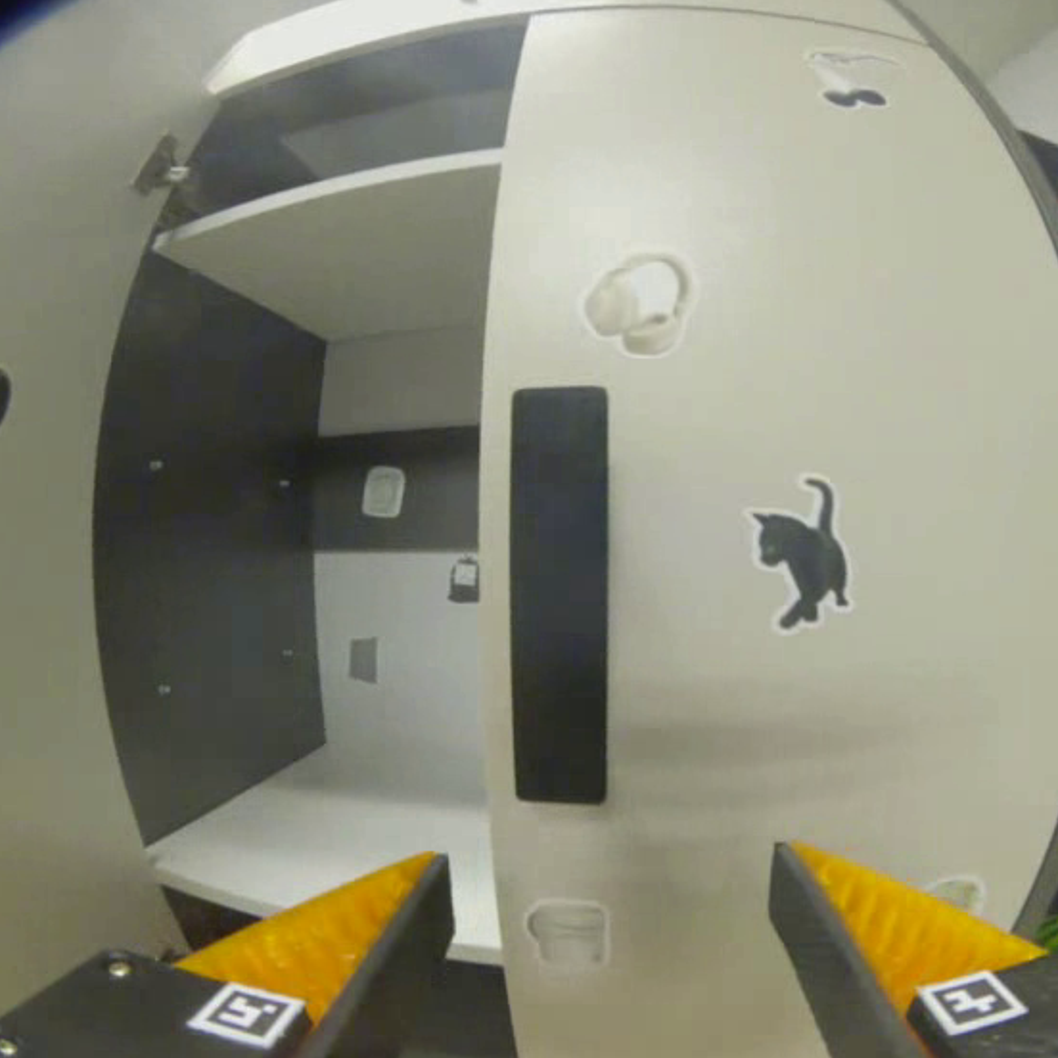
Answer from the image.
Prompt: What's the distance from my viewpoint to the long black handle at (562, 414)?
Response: ~169 mm

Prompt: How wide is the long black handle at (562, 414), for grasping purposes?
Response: ~28 mm

